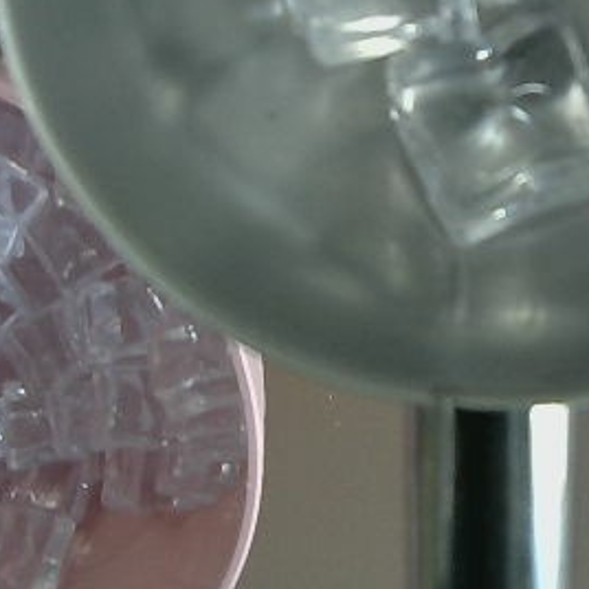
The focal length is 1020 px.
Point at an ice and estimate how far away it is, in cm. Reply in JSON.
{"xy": [515, 132], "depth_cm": 9.8}
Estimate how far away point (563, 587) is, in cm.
7.4
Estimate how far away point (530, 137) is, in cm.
9.8
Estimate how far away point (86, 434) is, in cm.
30.9
